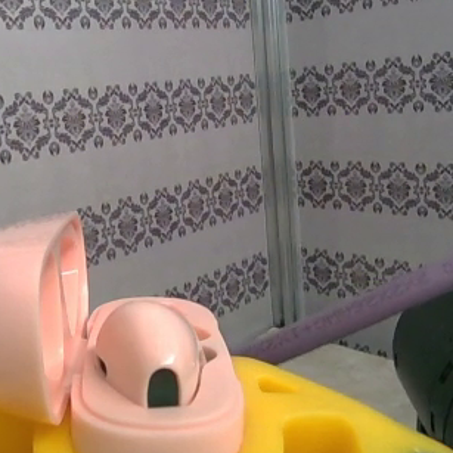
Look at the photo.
the pale pink earbud near x=149, y=351 width across - 1.3 cm.
the pink charging case near x=24, y=347 camera distance - 6.4 cm.
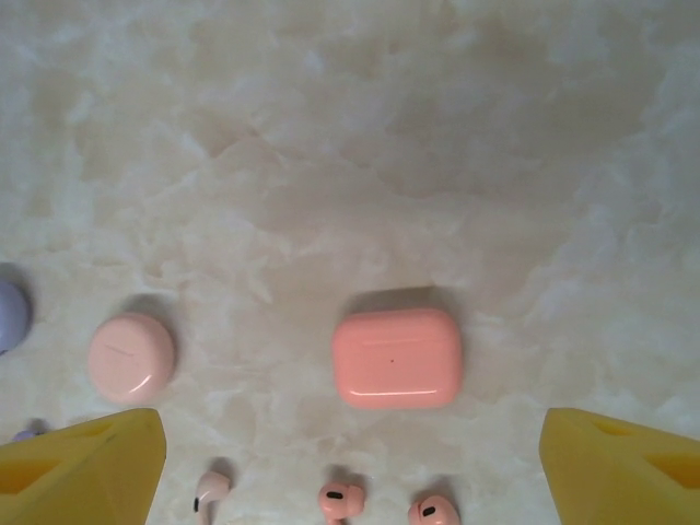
the pale pink charging case near x=397, y=360 width across - 5.8 cm.
the pale pink charging case near x=397, y=360 camera distance - 19.2 cm.
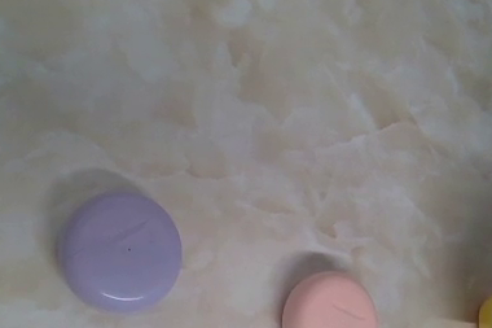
the round purple case near x=121, y=246 width across - 4.8 cm.
the salmon-pink charging case near x=330, y=320 camera distance - 23.5 cm.
